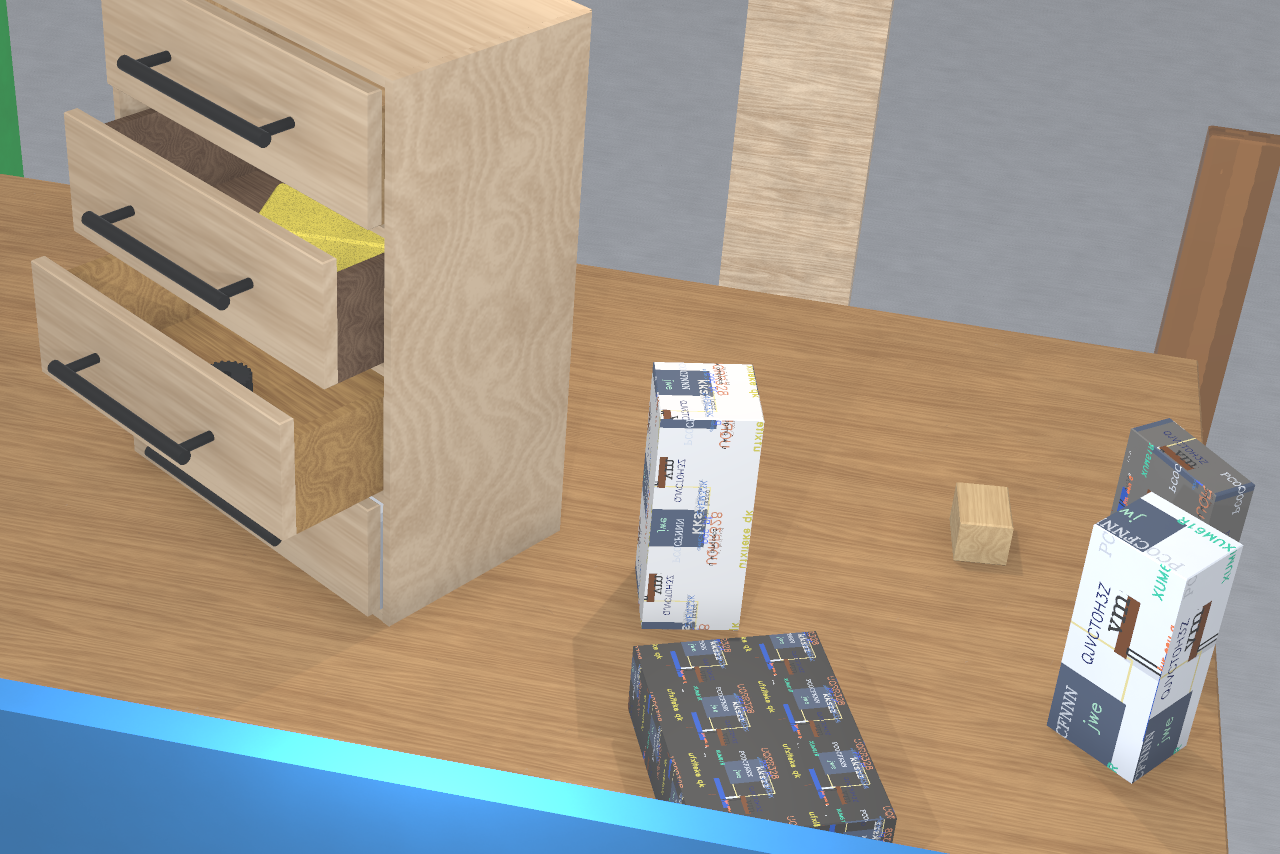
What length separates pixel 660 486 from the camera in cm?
152.2

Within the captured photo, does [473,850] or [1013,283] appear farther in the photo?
[1013,283]

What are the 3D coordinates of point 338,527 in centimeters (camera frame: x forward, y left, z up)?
(155.2, 22.1, -7.4)

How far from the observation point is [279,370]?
64.52 inches

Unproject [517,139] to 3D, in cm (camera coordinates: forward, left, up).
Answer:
(144.6, 8.4, 19.6)

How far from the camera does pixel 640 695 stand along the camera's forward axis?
4.832 ft

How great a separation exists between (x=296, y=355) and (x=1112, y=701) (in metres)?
0.61

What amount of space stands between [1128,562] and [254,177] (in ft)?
2.41

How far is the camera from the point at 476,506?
1594 millimetres

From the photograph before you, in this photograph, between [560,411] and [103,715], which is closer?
[103,715]

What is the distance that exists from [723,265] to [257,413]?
2.11 m

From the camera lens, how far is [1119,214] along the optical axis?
13.992 feet

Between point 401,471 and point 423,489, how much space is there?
0.110ft

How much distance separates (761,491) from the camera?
175.6cm

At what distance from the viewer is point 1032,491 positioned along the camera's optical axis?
1.78m

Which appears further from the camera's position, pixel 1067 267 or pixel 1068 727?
pixel 1067 267

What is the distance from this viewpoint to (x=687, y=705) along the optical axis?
143.8 centimetres

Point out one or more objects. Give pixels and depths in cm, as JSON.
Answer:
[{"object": "box", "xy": [698, 495], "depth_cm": 152.9}]
